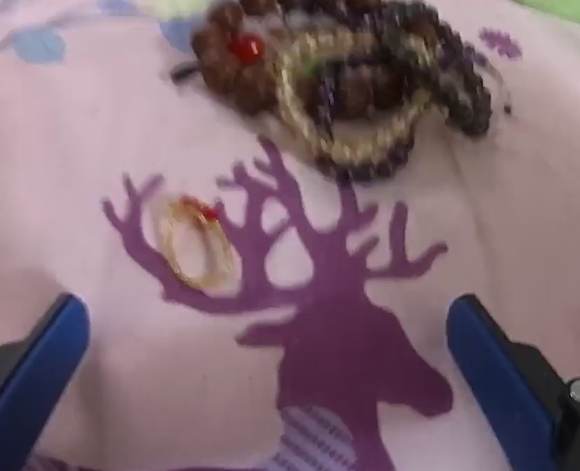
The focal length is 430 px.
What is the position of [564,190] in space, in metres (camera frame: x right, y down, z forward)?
(0.108, -0.014, 0.145)

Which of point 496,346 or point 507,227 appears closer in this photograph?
point 496,346

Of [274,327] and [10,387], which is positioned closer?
[10,387]

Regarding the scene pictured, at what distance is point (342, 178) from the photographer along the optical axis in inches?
5.66

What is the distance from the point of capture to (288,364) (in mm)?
113

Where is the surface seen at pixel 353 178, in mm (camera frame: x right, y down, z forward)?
(21, -19, 144)

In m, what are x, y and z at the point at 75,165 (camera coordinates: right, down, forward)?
(-0.078, -0.024, 0.142)

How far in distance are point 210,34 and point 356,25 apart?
7.1cm

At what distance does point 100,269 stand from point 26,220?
3.7cm

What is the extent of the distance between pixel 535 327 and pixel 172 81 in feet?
0.54

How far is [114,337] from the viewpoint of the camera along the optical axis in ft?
0.37

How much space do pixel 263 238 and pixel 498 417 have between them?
0.273ft

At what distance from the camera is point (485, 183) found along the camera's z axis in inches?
5.71

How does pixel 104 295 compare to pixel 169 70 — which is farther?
pixel 169 70

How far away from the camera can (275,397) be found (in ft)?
0.35

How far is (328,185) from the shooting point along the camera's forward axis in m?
0.14

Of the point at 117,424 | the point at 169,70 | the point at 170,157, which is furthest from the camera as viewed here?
the point at 169,70

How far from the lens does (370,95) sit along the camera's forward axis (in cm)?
15.1

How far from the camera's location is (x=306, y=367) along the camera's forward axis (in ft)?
0.37

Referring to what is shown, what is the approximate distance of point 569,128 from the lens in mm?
163

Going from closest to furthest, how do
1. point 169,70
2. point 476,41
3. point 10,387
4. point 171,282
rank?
point 10,387 → point 171,282 → point 169,70 → point 476,41

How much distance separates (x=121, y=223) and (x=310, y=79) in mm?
83

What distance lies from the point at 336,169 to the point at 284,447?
89 millimetres
